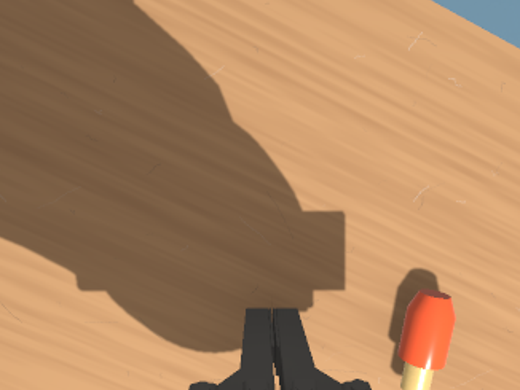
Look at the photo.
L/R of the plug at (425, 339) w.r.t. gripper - Right
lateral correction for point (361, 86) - 3.2 centimeters right
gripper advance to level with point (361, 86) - 2.9 centimeters
